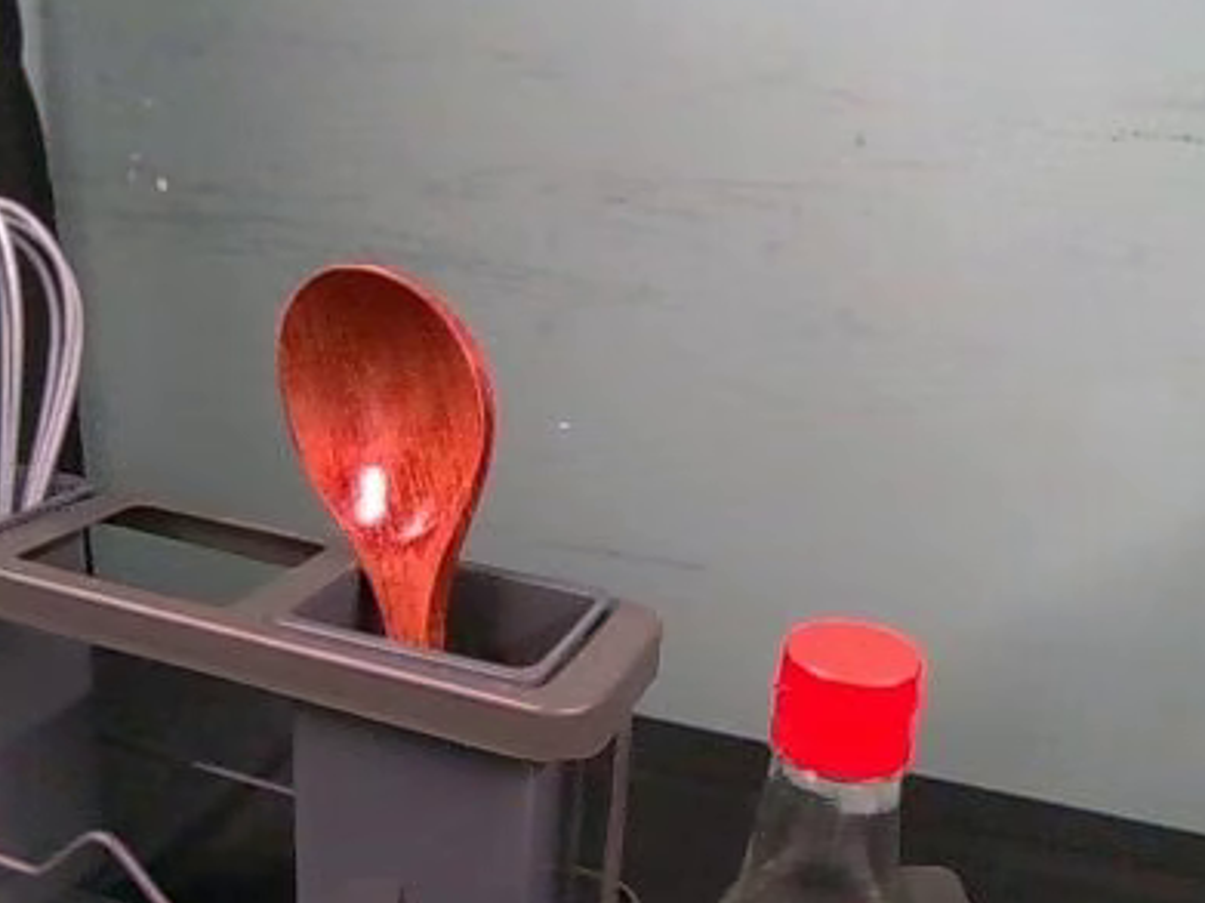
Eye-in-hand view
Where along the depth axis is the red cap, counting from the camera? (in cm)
23.6 cm, roughly.
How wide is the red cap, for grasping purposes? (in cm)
My estimate is 2.7 cm.
